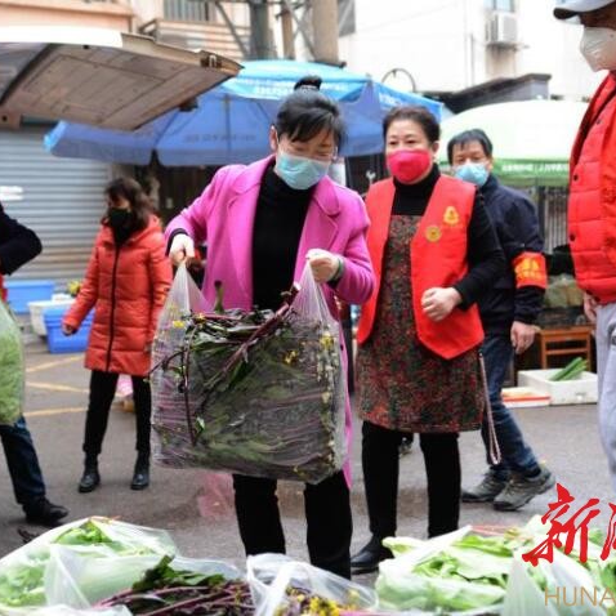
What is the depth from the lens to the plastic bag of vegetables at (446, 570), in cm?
222.3
